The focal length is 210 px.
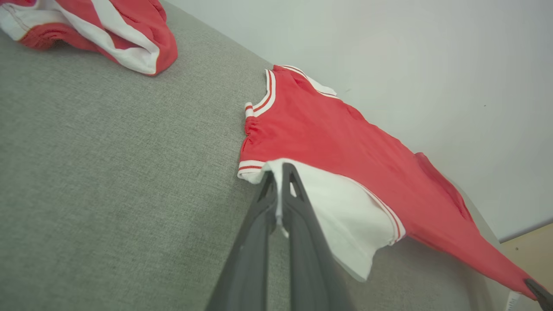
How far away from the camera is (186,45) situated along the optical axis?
0.904 ft

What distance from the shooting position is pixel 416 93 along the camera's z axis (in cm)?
60.1

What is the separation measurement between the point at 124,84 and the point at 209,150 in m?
0.098

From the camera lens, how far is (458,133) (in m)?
0.671

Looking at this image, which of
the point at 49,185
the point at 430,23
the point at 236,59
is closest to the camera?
the point at 49,185

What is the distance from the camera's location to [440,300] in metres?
0.230

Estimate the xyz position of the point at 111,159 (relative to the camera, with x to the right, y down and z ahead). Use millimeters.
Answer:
(-118, -4, 145)

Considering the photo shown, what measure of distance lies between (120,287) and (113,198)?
0.055 meters

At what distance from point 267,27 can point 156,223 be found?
54.5cm

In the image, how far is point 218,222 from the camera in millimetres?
157

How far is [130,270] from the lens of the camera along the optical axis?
0.390 feet

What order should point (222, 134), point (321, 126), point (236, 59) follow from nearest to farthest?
point (222, 134) < point (321, 126) < point (236, 59)

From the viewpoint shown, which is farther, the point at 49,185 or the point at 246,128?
the point at 246,128

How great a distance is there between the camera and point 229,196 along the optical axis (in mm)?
172

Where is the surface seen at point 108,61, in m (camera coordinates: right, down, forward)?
(-0.158, -0.096, 0.188)

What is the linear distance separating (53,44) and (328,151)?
0.287 meters

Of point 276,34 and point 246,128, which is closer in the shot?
point 246,128

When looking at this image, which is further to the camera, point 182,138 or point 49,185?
point 182,138

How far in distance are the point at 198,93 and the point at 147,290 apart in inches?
7.19

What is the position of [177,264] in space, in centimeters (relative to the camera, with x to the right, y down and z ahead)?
(-6.4, 6.4, 13.1)

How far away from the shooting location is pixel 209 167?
0.178 m

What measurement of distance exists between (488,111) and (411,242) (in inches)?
25.85

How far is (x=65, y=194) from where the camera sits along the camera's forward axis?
122 millimetres
